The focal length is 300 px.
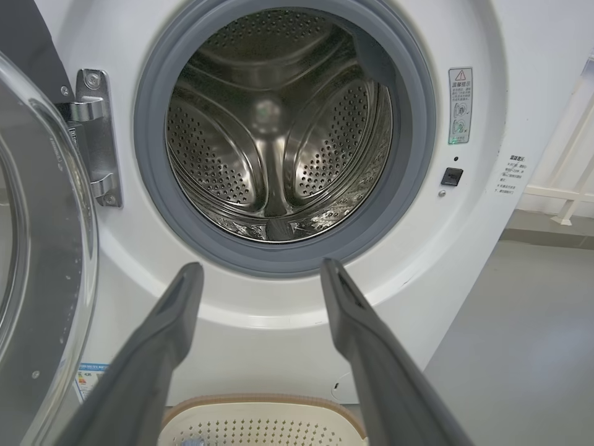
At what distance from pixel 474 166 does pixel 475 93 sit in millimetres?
84

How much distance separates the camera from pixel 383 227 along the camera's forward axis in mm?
395

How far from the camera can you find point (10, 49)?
15.9 centimetres

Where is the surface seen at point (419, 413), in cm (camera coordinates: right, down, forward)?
(2.4, 3.7, 6.3)

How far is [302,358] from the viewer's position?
1.547ft

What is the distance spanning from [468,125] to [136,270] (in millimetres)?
404

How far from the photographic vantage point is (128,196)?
1.017 ft

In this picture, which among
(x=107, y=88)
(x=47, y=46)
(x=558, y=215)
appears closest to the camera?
(x=47, y=46)

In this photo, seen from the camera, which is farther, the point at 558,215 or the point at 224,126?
the point at 558,215

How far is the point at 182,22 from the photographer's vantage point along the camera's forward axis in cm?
24.7

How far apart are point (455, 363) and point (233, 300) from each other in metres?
0.556

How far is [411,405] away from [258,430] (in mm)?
461

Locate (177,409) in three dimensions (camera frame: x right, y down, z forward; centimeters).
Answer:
(-15.4, 24.3, 39.3)

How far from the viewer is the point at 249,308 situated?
42.3cm

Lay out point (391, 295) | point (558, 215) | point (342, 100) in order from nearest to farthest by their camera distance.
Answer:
point (391, 295), point (342, 100), point (558, 215)

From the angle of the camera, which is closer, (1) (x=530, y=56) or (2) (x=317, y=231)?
(1) (x=530, y=56)

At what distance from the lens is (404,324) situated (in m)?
0.466

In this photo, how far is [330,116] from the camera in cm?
58.1

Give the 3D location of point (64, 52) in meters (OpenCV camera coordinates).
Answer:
(-0.190, -0.140, 0.231)

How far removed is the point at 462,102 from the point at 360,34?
0.416 feet

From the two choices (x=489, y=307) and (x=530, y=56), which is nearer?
(x=530, y=56)

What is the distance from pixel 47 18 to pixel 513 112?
1.419 feet

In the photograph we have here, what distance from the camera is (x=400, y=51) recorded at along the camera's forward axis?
0.289 m
